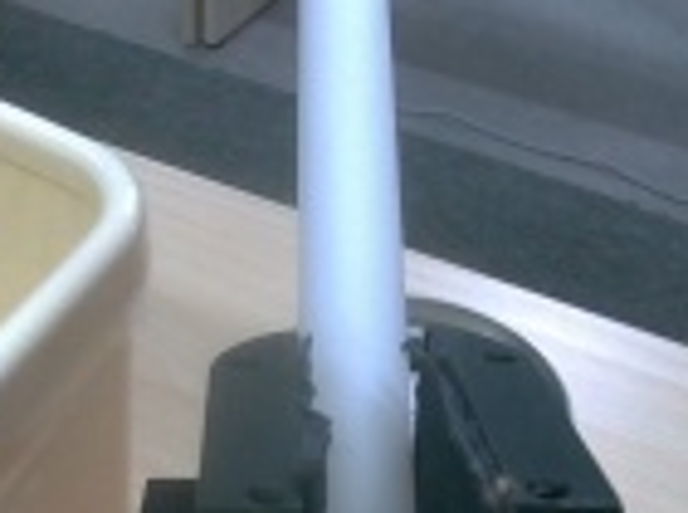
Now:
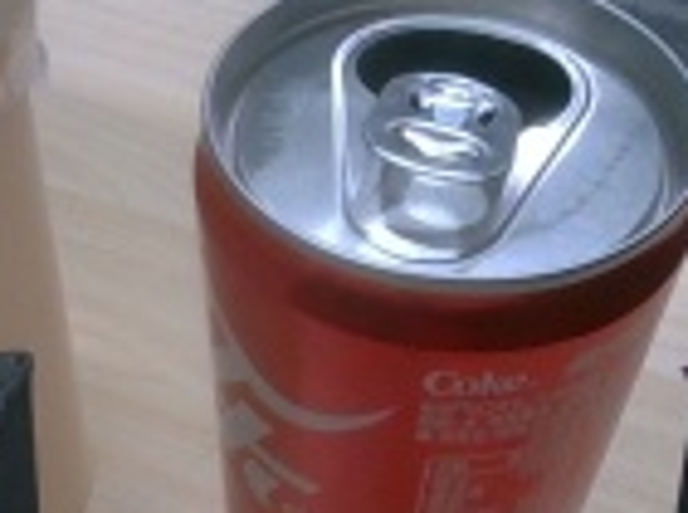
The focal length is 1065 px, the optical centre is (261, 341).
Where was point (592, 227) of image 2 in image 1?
hidden
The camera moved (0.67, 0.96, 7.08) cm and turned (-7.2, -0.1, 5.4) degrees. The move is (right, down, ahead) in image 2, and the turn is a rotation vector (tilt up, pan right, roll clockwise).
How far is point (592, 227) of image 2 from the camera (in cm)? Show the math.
In image 1: hidden, so can't triangulate
Estimated depth ≈ 10.7 cm
